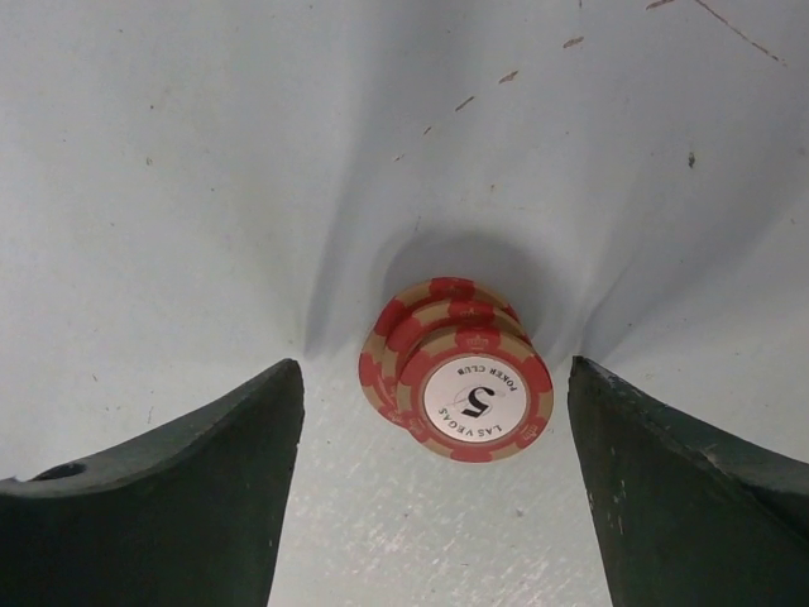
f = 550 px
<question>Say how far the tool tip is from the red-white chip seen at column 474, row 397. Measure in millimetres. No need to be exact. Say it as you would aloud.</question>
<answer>Twenty-three millimetres.</answer>
